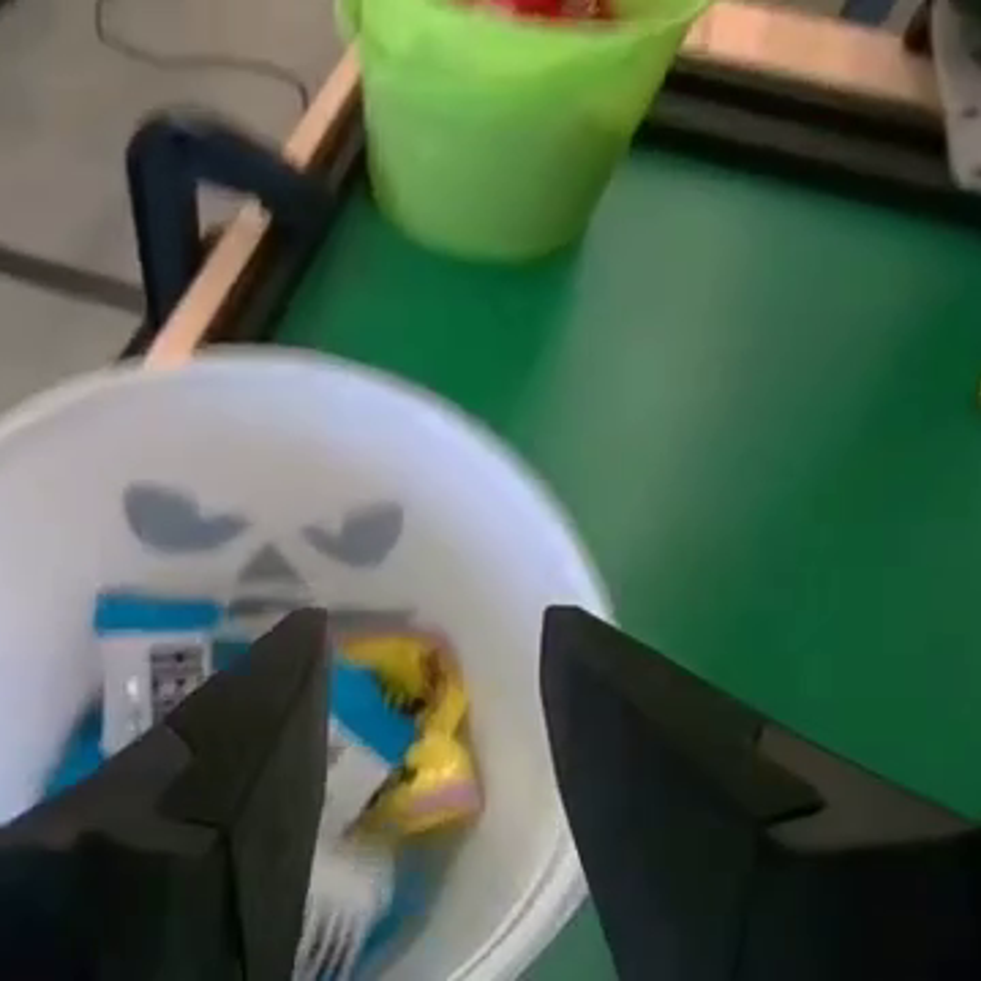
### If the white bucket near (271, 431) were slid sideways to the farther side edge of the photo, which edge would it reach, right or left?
Right

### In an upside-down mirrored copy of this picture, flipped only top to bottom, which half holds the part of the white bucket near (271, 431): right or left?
Left

